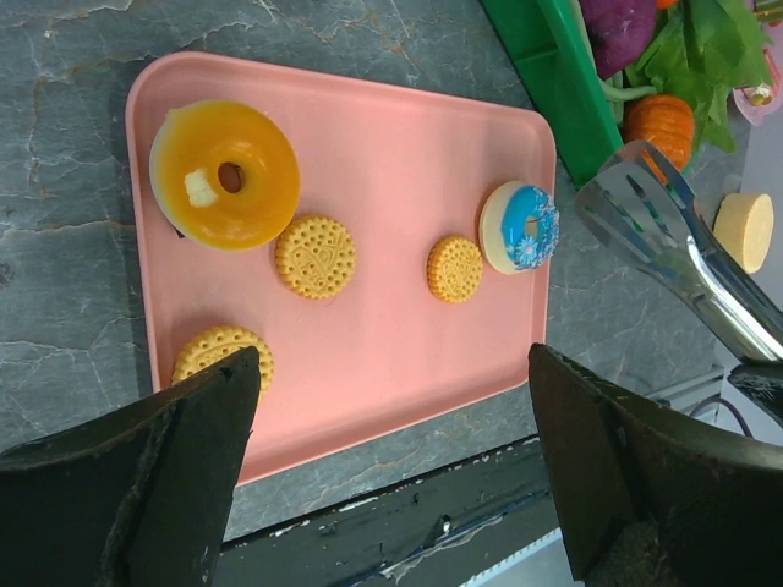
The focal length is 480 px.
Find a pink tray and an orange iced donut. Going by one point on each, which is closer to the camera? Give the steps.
Pink tray: pixel (404, 164), depth ≈ 30.8 cm
Orange iced donut: pixel (224, 171), depth ≈ 21.8 cm
Compare the depths: 21.8 < 30.8
Closer: orange iced donut
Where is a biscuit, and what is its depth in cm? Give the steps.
Location: (316, 251)
Edge pixels: (315, 215), (315, 299)
Apparent span = 299 - 215 = 84 px
True span ≈ 4.6 cm
Distance = focal length × true span / apparent span = 480 × 4.6 / 84 = 26.3 cm
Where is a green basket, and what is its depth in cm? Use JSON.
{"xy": [536, 29], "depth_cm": 31.6}
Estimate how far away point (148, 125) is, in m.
0.215
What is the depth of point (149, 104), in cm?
21.4
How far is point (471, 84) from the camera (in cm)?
33.7
